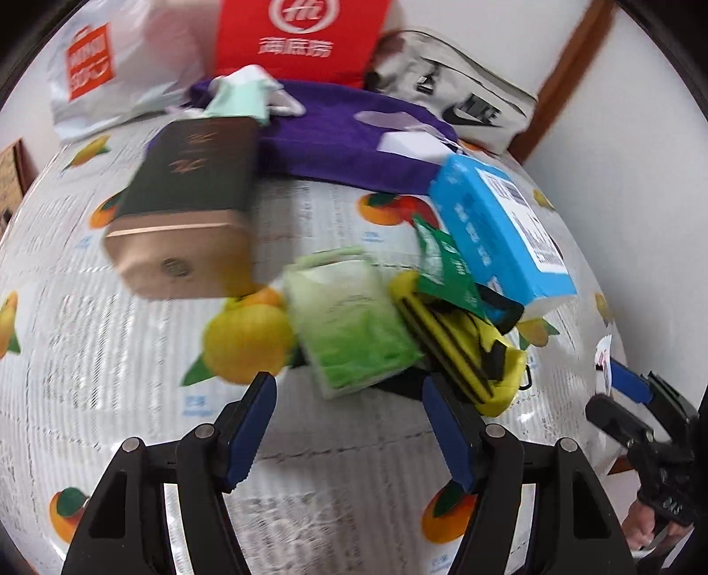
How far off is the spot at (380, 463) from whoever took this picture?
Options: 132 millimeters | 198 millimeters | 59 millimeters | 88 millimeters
132 millimeters
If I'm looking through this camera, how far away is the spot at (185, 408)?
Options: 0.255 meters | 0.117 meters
0.117 meters
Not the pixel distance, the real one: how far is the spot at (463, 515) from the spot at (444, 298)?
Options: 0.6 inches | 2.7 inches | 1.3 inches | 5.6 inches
5.6 inches
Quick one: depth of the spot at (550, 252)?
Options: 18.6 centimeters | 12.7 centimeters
18.6 centimeters
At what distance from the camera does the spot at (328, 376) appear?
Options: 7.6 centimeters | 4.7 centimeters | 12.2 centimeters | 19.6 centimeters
12.2 centimeters
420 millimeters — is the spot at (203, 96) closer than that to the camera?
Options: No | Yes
Yes
